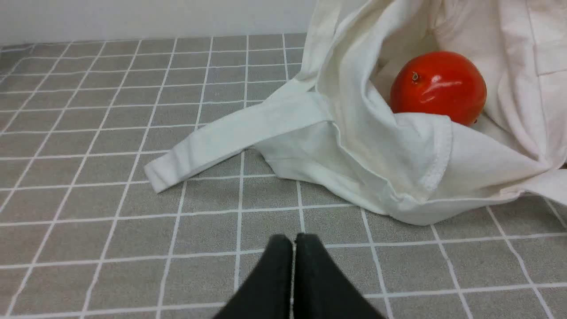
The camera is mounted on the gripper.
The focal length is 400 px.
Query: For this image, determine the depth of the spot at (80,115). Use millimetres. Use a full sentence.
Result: From where the picture was taken, the spot at (80,115) is about 400 millimetres away.
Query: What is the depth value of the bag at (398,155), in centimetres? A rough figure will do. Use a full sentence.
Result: From the lens, the bag at (398,155) is about 25 centimetres away.
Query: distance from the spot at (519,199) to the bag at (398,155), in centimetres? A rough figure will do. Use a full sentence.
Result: The direct distance between the spot at (519,199) and the bag at (398,155) works out to 13 centimetres.
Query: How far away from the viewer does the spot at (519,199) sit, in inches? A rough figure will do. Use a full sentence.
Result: The camera is separated from the spot at (519,199) by 12 inches.
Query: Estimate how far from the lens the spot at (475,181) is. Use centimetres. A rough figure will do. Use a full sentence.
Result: The spot at (475,181) appears at a camera distance of 26 centimetres.
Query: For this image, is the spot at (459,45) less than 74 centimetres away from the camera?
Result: Yes.
